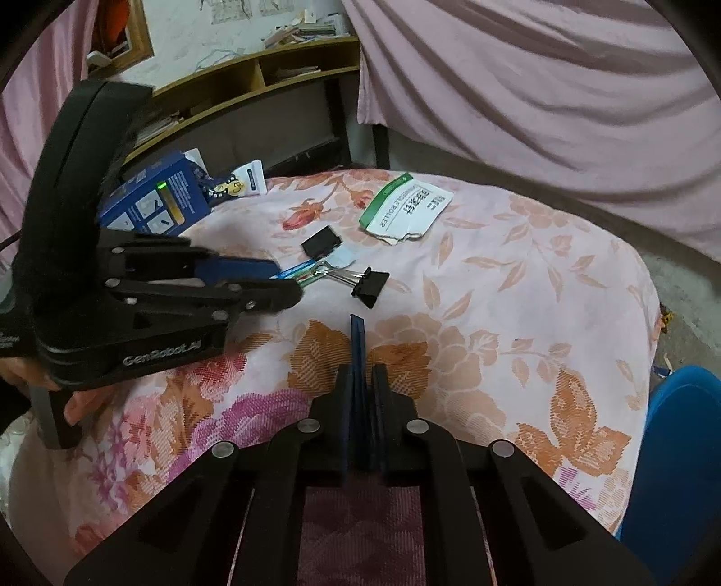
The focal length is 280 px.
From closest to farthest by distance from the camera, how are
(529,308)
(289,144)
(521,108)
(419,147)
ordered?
(529,308)
(521,108)
(419,147)
(289,144)

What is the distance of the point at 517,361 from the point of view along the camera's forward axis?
12.4cm

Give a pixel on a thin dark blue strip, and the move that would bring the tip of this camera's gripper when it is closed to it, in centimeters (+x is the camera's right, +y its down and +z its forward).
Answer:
(358, 343), offset (0.0, -1.5, 0.9)

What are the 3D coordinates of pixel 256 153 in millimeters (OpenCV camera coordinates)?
(-474, -688, 1101)

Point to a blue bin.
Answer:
(676, 451)

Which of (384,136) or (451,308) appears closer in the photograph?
(451,308)

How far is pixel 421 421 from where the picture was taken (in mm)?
77

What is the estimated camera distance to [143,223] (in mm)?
212

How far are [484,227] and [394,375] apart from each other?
140 millimetres

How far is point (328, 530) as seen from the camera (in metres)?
0.079

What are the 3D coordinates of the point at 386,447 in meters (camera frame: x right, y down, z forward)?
(0.008, 0.041, 0.070)

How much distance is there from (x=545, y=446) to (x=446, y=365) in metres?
0.065

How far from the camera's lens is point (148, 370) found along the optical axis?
8.0 centimetres

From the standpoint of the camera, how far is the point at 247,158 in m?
1.087

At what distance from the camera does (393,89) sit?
0.825m

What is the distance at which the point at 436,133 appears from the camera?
856mm

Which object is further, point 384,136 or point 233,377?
point 384,136

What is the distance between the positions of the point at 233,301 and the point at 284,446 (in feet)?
0.254
